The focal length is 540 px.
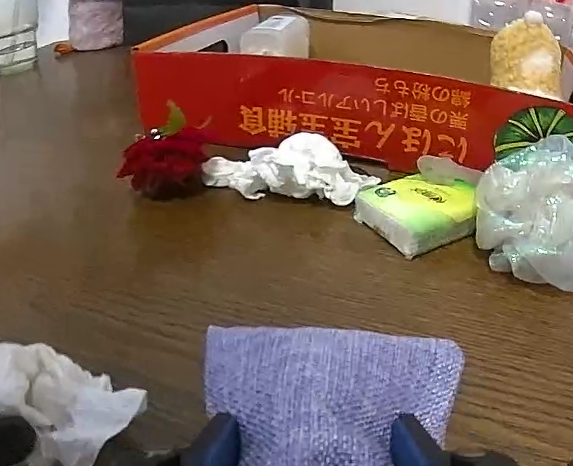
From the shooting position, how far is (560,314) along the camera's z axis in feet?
0.77

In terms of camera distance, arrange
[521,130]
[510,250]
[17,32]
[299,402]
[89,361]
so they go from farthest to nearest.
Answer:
1. [17,32]
2. [521,130]
3. [510,250]
4. [89,361]
5. [299,402]

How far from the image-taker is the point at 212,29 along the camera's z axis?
47.5 cm

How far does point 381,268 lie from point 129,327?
0.404ft

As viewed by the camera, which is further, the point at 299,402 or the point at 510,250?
the point at 510,250

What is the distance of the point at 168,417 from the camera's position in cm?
18.5

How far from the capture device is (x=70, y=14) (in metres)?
0.72

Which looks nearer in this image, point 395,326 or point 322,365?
point 322,365

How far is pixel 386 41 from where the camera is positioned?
1.719 ft

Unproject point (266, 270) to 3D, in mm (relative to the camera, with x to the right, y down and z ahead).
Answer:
(-10, 18, 262)

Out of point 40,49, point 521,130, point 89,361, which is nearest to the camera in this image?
point 89,361

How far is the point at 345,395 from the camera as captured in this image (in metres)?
0.13

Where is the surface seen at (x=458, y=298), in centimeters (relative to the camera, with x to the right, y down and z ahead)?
(8.0, 3.0, 24.3)

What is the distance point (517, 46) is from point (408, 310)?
0.24 meters

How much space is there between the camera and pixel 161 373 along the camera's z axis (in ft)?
0.67

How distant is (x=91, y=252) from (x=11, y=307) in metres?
0.06

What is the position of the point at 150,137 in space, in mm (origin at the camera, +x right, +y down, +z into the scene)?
(-78, -56, 300)

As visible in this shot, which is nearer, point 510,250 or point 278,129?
point 510,250

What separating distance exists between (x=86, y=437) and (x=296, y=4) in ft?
1.77

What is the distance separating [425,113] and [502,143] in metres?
0.05

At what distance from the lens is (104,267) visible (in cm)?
26.6

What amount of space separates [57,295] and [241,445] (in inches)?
6.39

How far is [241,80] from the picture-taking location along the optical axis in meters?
0.36
